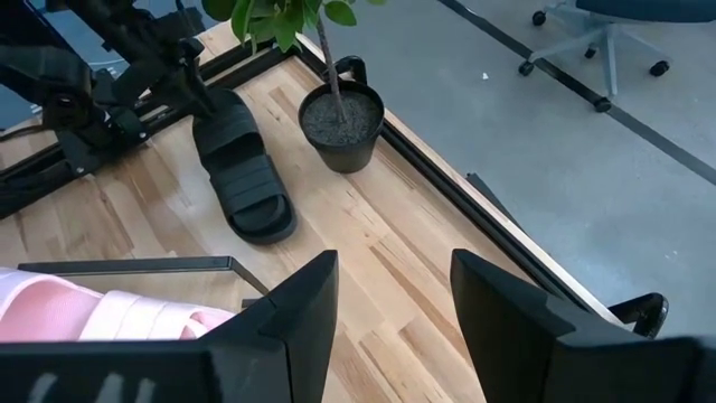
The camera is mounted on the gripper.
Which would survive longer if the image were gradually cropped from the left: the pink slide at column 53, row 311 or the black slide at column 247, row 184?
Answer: The black slide
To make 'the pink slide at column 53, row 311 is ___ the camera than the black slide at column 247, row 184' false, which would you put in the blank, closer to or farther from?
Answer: Farther from
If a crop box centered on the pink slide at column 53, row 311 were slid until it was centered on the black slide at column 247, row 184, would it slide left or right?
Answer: Right
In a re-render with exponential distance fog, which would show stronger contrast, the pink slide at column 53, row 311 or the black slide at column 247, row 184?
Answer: The pink slide
